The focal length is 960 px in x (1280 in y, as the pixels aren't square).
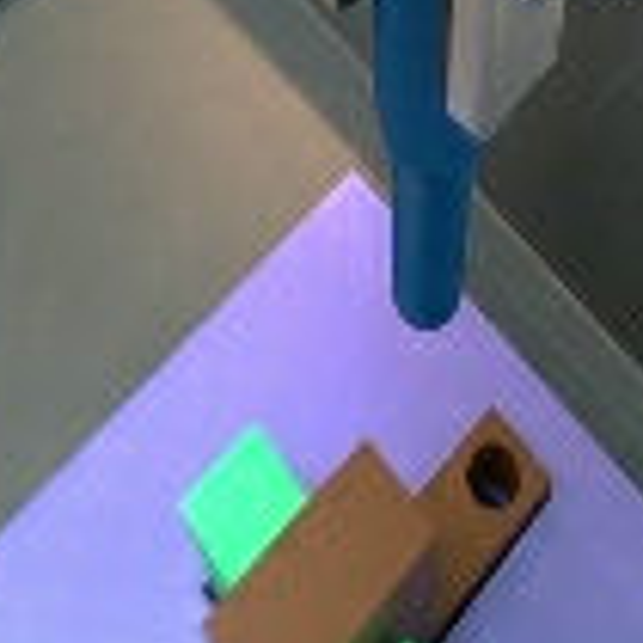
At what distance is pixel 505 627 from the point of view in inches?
13.09

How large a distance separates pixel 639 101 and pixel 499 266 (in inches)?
3.79

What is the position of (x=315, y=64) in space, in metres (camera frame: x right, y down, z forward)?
(-0.003, -0.103, 0.501)

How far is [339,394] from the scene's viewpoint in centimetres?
37.0

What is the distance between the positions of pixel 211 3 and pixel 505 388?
25.4cm

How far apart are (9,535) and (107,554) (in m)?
0.037

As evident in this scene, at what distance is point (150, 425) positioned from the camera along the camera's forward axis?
0.371 m

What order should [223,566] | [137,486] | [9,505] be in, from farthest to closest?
1. [9,505]
2. [137,486]
3. [223,566]

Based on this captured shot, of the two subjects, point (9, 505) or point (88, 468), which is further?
point (9, 505)

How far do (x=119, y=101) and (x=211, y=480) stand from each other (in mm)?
244

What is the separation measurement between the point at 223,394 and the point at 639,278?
0.592 ft

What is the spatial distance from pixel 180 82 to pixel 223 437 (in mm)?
189

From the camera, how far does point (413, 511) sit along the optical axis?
26.6cm

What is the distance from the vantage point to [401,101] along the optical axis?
0.153 metres

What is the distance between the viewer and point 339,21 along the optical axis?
0.499 metres

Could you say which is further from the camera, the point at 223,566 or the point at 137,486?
the point at 137,486

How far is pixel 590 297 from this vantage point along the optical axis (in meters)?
0.430

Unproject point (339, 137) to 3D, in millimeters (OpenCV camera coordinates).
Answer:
(10, -70, 482)

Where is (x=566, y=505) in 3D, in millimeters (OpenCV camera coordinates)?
(89, 49, 346)

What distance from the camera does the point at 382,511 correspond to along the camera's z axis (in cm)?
26.7

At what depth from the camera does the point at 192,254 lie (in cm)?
46.1

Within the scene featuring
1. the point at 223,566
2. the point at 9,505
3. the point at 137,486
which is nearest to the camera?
the point at 223,566
